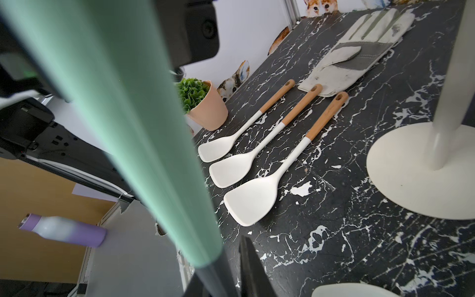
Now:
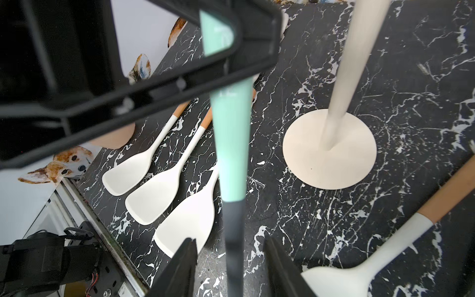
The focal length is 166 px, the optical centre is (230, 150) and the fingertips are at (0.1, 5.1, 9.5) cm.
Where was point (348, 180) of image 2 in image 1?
[461, 212]
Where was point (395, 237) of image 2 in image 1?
out of view
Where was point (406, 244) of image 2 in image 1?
out of view
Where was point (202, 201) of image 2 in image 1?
[266, 185]
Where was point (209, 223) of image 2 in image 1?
[268, 205]
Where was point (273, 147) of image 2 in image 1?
[356, 154]
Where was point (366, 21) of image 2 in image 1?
out of view
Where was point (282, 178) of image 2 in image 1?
[358, 187]
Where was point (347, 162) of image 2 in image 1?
[464, 190]
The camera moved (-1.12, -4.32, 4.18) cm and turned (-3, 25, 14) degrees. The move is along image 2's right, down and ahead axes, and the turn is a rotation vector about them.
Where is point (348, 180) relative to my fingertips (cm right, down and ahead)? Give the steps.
Same point in image 1: (461, 212)
Lens distortion: small
Corrected for the turn = (461, 212) rotated by (3, -25, -14) degrees = (326, 152)
Parallax in y = 152 - 180 = -28 px
Pixels from centre = 152 - 150 = 2 px
Depth = (focal length × move down - pixels from centre × move ahead) / parallax = (166 × (-4.32) - 2 × 4.18) / (-28) = (-717.12 - 8.36) / (-28) = -725.48 / (-28) = 25.9 cm
Right of the camera ≈ 18.5 cm
Down from the camera ≈ 4.3 cm
From the fingertips = (right, down, depth) - fingertips = (18.5, 4.3, 25.9) - (0.1, 5.1, 9.5) = (18.4, -0.8, 16.4) cm
Would the fingertips close on that exact spot? no
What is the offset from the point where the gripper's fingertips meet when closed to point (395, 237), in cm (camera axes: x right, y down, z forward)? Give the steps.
Same point in image 1: out of view, so can't triangulate
Depth ≈ 20.8 cm
Right of the camera ≈ 20.7 cm
Down from the camera ≈ 10.2 cm
From the fingertips = (right, down, depth) - fingertips = (20.7, 10.2, 20.8) - (0.1, 5.1, 9.5) = (20.6, 5.1, 11.3) cm
Would the fingertips close on that exact spot? no
